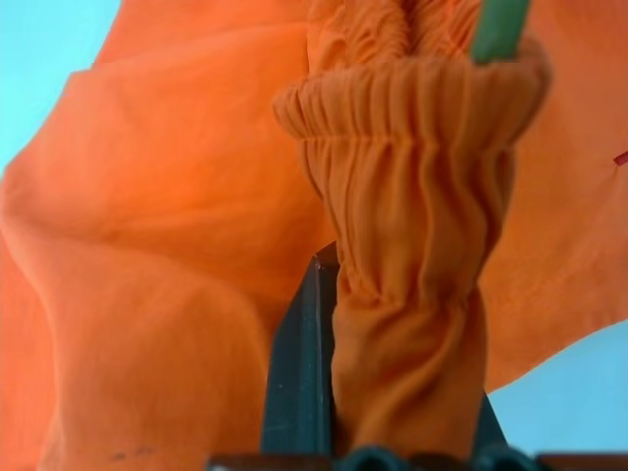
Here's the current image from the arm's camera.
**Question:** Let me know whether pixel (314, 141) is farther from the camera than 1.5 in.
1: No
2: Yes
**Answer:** 2

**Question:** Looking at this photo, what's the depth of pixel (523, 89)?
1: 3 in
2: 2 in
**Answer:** 1

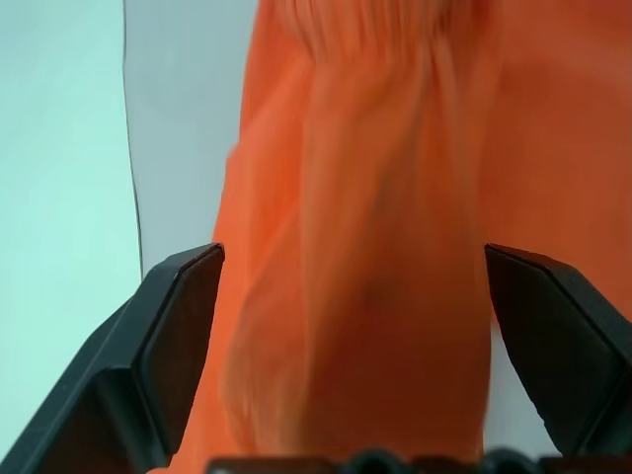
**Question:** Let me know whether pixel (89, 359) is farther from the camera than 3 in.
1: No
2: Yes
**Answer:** 1

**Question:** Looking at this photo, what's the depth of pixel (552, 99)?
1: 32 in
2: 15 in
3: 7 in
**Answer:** 3

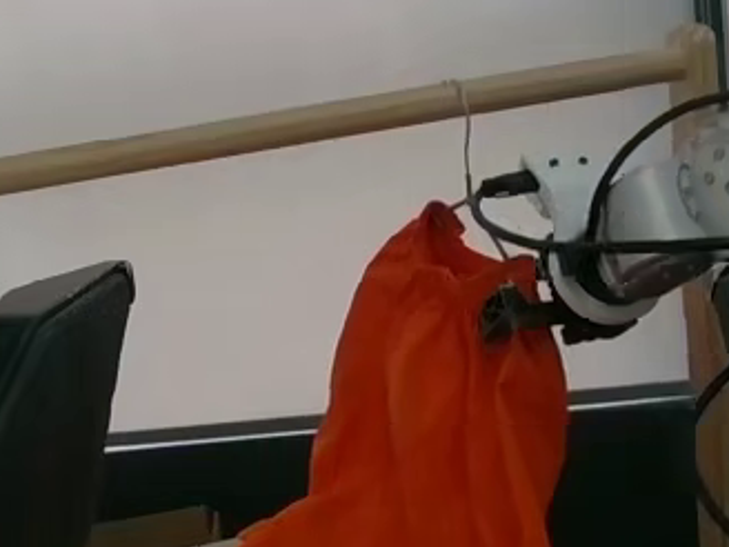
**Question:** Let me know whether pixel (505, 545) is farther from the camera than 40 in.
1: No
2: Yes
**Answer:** 1

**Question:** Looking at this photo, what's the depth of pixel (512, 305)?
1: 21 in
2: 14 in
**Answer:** 1

